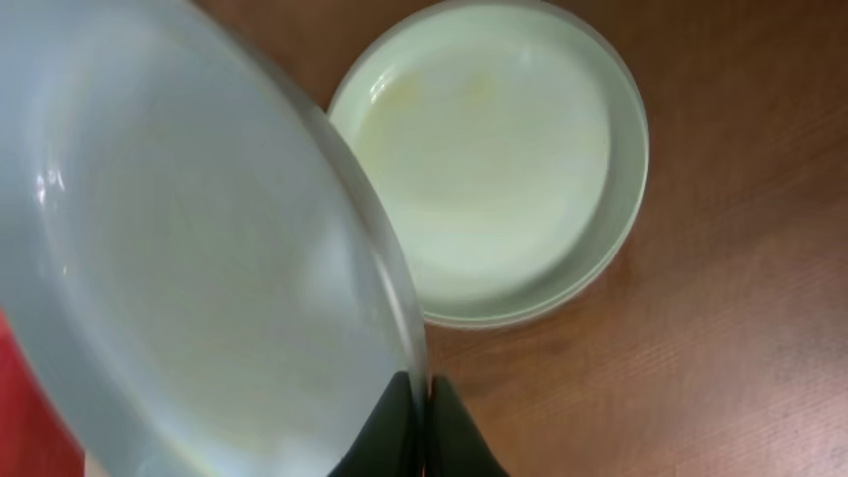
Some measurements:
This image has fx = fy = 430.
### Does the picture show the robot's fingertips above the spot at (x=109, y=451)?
Yes

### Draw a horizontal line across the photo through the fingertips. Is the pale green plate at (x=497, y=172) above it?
Yes

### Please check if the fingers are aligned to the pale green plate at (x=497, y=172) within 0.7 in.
No

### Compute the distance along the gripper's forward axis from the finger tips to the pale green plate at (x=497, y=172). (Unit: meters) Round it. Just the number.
0.17

